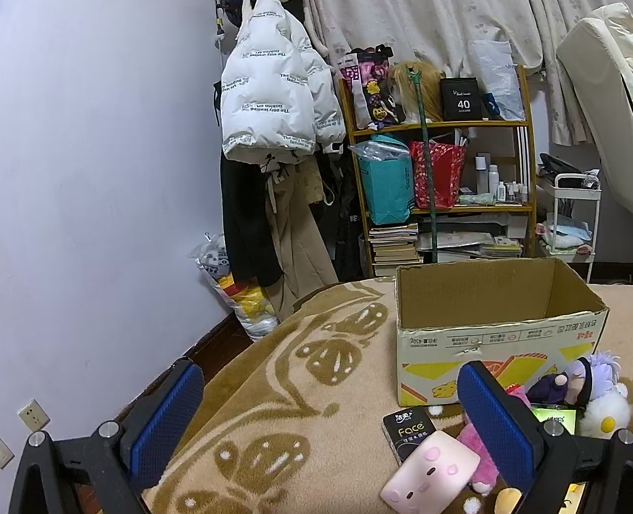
- Roughly how far is the spot at [513, 179] from the spot at [432, 167] in the actual scene?
[A] 44.7 cm
[B] 96.8 cm
[C] 20.6 cm
- [A]
- What is the depth value of the spot at [293, 42]?
[A] 157.5 cm
[B] 87.4 cm
- [B]
- What distance is there between the spot at [163, 227] and the spot at [293, 42]?
[A] 82.1 cm
[B] 26.7 cm
[C] 46.8 cm
- [A]
